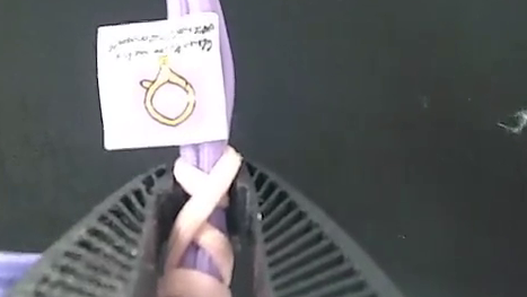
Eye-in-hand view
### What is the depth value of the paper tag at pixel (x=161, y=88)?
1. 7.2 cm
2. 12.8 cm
2

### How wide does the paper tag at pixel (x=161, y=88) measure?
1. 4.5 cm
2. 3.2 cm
2

